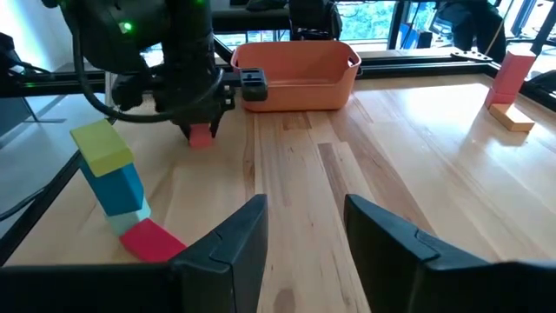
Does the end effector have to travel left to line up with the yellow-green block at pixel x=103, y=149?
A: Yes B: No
A
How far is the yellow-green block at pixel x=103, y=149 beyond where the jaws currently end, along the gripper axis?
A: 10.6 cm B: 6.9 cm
A
